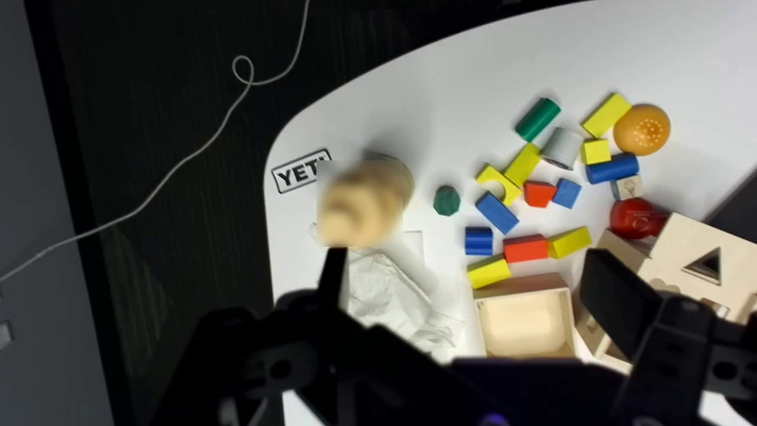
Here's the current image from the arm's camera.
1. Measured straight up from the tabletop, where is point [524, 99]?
Its height is 0.0 in.
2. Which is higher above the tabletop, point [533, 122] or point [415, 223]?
It's point [533, 122].
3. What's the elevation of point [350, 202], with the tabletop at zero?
Its height is 8.3 in.
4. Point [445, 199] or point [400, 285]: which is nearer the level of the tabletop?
Point [445, 199] is lower.
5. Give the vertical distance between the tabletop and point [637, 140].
It's 0.6 in up.
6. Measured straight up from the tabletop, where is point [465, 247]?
It's 1.1 in up.
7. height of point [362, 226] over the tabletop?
Its height is 8.2 in.
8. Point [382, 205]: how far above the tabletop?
It's 7.3 in up.
